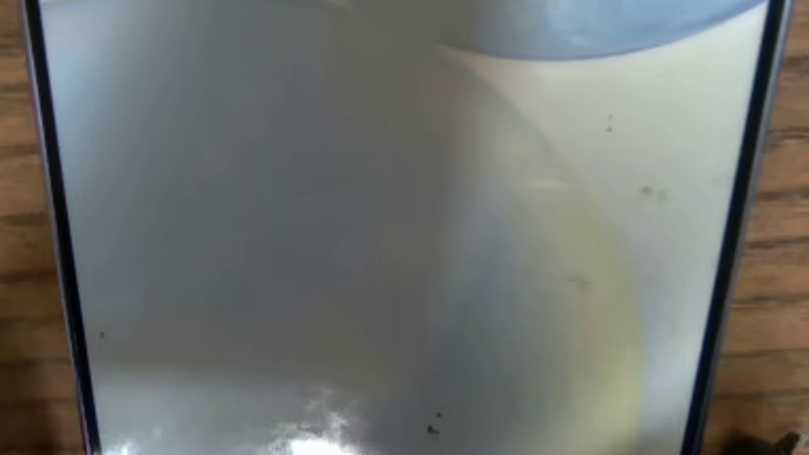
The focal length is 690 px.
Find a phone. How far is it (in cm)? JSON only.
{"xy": [403, 83], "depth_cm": 7.0}
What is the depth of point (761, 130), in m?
0.069
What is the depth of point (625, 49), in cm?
6.7
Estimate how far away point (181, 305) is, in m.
0.080
